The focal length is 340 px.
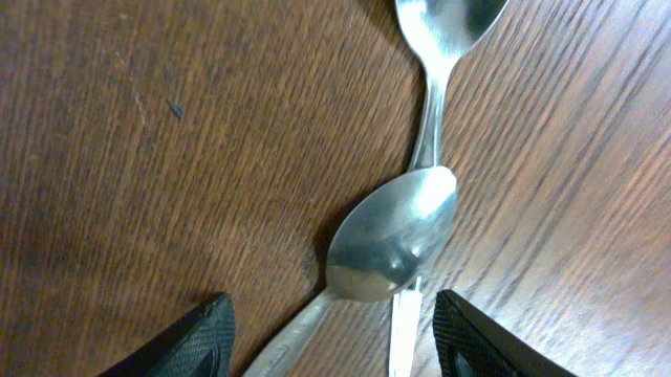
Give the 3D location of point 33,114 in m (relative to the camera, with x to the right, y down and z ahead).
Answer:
(-0.074, -0.018, 0.083)

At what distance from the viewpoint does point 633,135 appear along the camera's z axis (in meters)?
0.094

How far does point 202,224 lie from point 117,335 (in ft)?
0.154

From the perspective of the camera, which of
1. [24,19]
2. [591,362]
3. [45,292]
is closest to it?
[24,19]

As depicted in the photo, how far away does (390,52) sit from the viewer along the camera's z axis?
8.4 centimetres

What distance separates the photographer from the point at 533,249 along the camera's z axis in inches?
4.06

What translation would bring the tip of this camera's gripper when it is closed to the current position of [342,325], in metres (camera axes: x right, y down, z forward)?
(0.003, 0.009, 0.012)

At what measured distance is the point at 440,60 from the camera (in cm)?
8.5

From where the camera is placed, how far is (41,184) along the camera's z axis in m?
0.088

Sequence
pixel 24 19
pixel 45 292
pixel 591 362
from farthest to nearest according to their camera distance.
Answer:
pixel 591 362 → pixel 45 292 → pixel 24 19

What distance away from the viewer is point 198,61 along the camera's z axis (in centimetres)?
8.2

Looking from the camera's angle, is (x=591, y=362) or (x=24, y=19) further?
(x=591, y=362)

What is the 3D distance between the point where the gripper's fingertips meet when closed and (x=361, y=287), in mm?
11

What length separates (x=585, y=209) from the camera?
3.95 inches

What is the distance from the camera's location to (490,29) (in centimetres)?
8.3

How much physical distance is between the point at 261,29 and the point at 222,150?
1.23 inches

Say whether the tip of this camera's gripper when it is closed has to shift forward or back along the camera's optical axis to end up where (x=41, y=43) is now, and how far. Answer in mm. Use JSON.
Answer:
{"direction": "back", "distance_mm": 17}

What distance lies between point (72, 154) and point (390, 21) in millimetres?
87

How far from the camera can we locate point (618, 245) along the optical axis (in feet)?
0.343

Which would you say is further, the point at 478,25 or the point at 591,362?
the point at 591,362

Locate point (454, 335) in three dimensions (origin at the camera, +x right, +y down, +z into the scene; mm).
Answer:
(28, 35, 80)

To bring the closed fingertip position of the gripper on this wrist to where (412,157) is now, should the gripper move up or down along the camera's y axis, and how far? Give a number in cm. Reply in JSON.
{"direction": "up", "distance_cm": 4.2}

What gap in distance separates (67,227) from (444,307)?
0.338 ft

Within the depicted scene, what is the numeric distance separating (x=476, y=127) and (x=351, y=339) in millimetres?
75

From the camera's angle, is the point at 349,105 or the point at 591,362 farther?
the point at 591,362

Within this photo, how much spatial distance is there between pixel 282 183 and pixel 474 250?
6.0cm

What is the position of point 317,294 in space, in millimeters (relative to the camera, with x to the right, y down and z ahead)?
(-6, 32, 103)
